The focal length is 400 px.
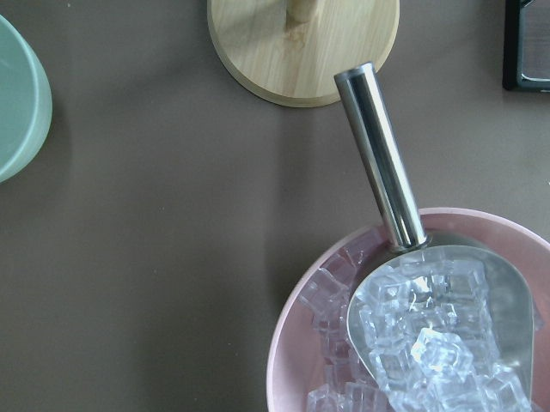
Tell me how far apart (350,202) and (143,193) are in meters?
0.167

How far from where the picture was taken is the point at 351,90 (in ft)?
0.600

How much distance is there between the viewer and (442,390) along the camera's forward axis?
0.762 feet

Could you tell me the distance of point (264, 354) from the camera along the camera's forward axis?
32.3 centimetres

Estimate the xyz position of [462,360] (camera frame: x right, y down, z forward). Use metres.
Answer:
(0.109, 0.091, 0.232)

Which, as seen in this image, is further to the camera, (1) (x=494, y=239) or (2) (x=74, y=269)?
(2) (x=74, y=269)

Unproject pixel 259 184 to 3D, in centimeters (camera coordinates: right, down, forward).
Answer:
(-1.4, -1.7, 32.1)

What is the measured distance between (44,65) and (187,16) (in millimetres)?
122

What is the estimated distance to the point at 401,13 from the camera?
1.051 ft

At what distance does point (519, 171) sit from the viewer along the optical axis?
0.323 m

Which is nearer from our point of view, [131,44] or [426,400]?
[426,400]

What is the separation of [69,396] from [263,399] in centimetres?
15.8

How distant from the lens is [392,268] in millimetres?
215

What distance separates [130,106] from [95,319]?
0.572 ft

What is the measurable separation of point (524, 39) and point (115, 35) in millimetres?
325

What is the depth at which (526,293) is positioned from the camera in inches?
8.26

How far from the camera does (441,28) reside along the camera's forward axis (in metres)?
0.321

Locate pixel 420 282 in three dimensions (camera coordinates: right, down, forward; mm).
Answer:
(83, 45, 228)

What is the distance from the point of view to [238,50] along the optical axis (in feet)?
1.011

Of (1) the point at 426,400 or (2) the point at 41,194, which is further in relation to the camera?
(2) the point at 41,194

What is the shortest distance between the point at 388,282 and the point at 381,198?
0.055m

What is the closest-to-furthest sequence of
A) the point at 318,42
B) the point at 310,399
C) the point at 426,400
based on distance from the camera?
the point at 426,400 → the point at 310,399 → the point at 318,42

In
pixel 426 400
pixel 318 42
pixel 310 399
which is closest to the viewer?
pixel 426 400
